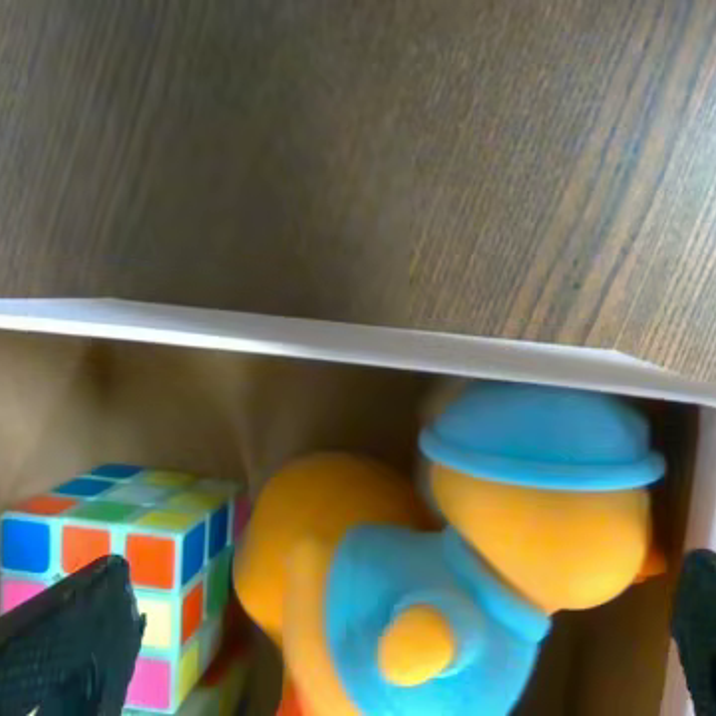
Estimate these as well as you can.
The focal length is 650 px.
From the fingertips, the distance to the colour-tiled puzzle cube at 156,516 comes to 12.8 cm.
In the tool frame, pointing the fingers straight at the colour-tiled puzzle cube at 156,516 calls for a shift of 7.7 cm to the left and 5.7 cm down.
